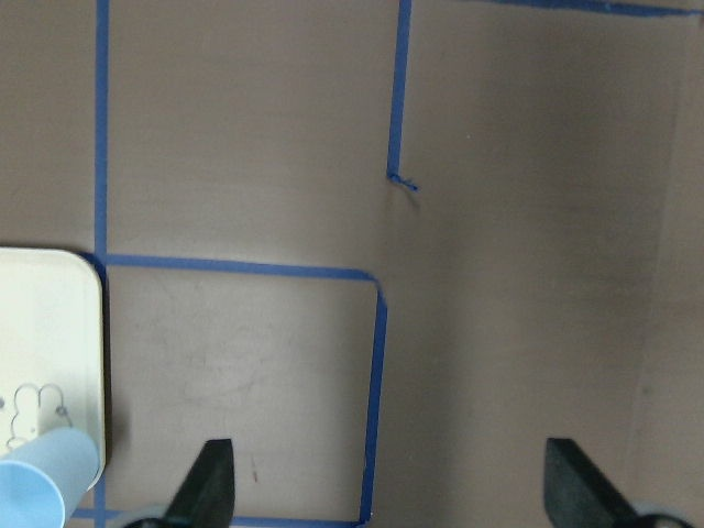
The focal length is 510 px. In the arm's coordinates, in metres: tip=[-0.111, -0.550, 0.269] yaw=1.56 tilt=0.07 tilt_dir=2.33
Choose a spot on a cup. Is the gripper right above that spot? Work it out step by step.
Cup: pixel (47, 473)
Where the gripper would land: (354, 313)
Gap right in the picture ≈ -0.229 m
Gap up in the picture ≈ -0.101 m
Picture right, in the arm's axes = (cos(yaw), sin(yaw)) = (cos(1.56), sin(1.56)) = (0.011, 1.000)
Picture up, in the arm's axes = (-sin(yaw), cos(yaw)) = (-1.000, 0.011)
Move = gap right × picture right + gap up × picture up = -0.229 × (0.011, 1.000) + (-0.101) × (-1.000, 0.011) = (0.098, -0.230) m
Target = tip + move = (-0.111, -0.550) + (0.098, -0.230) = (-0.013, -0.780) m
Length of the move = √(0.098² + (-0.230)²) = 0.250 m
Lined up (within 0.02 m)? 0.250 ≥ 0.02, so no
